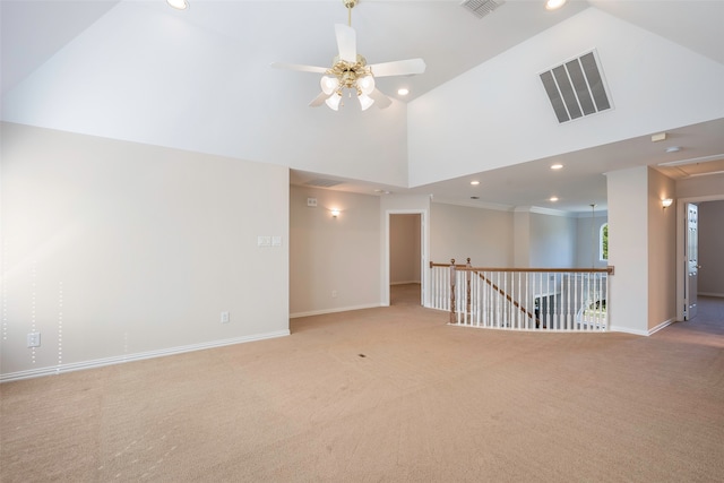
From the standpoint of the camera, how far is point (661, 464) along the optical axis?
1.84m

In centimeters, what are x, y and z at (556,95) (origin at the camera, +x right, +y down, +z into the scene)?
(232, -174, 366)

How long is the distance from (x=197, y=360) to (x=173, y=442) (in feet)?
5.25

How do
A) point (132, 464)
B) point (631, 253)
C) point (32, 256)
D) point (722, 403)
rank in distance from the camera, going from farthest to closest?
point (631, 253) → point (32, 256) → point (722, 403) → point (132, 464)

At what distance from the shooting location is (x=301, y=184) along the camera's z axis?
5.77 m

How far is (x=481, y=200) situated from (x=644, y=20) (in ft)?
18.2

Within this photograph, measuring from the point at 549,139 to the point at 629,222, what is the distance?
1990 millimetres

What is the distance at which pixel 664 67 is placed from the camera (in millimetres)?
2955

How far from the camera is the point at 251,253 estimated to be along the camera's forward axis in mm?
4285

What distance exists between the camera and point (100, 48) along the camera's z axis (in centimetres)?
293

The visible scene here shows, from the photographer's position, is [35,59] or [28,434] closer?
[28,434]

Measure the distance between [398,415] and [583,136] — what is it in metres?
3.82

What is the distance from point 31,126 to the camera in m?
3.04

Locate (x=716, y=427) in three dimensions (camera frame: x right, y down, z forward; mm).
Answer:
(2561, 1340, 2209)

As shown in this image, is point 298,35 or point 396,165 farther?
point 396,165

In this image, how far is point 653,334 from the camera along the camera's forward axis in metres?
4.51

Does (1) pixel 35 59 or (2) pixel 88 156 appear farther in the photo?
(2) pixel 88 156

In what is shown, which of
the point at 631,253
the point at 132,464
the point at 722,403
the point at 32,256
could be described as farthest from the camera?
the point at 631,253

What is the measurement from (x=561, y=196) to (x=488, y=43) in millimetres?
5241

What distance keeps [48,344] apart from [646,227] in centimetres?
758

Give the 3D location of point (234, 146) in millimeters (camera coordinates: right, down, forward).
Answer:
(-1690, -1262, 4062)

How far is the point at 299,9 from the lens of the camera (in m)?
2.94

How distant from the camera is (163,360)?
3518mm
